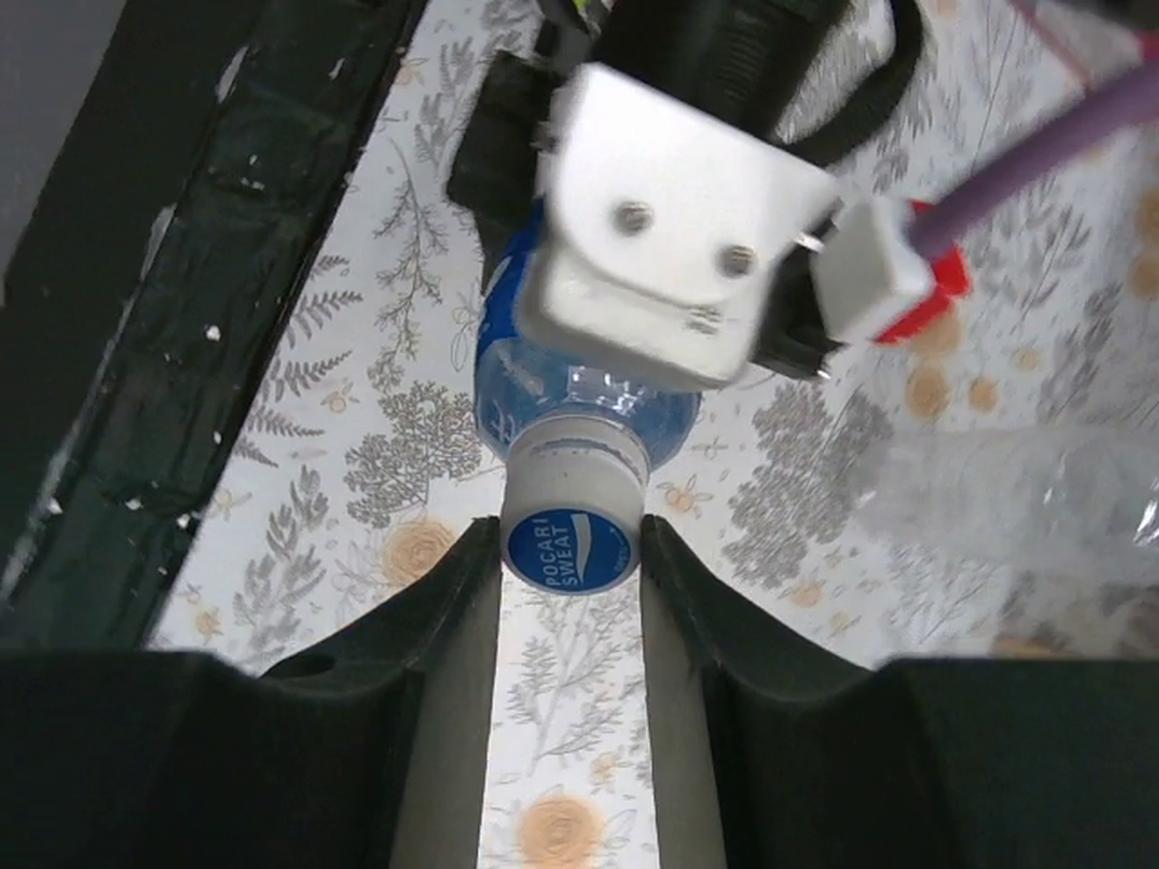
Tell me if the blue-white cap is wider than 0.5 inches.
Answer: yep
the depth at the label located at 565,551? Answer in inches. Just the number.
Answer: 5.5
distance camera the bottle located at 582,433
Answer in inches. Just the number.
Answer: 5.8
